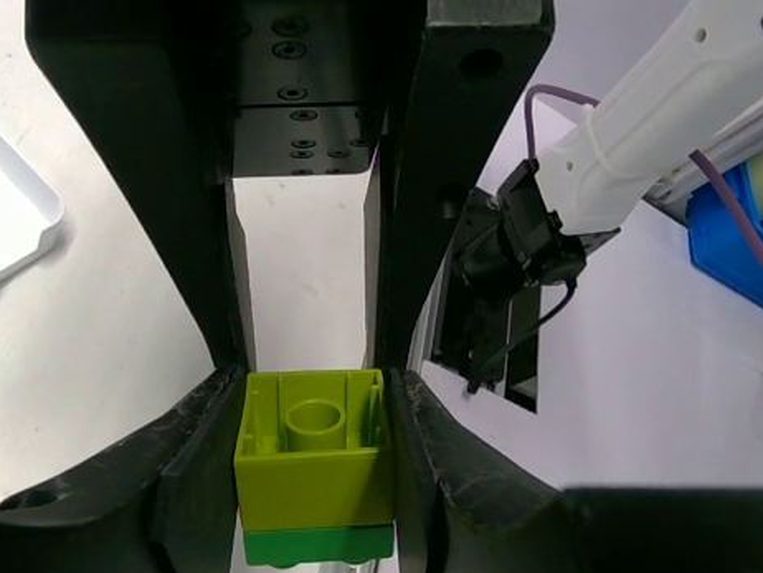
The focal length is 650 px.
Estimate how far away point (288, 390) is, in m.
0.15
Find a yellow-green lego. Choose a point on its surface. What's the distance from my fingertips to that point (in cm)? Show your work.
Where the fingertips would meet: at (319, 383), depth ≈ 14.9 cm
Yellow-green lego: at (312, 459), depth ≈ 12.8 cm
Forward = object depth - fingertip depth = 12.8 - 14.9 = -2.1 cm
Right of the fingertips ≈ -0.1 cm
Down from the fingertips ≈ 1.3 cm
Straight-line distance = sqrt(forward^2 + right^2 + down^2) = sqrt((-2.1)^2 + (-0.1)^2 + 1.3^2) = 2.5 cm
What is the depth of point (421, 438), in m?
0.10
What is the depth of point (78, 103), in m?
0.11
